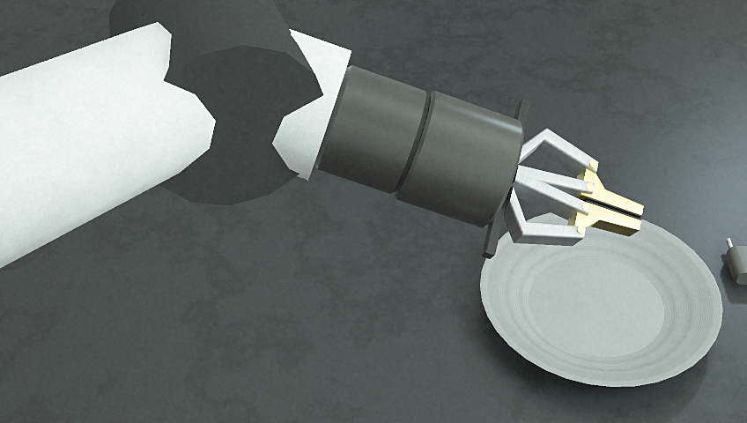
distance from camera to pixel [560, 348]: 0.765 m
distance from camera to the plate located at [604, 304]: 0.801 m
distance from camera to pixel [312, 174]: 0.955 m
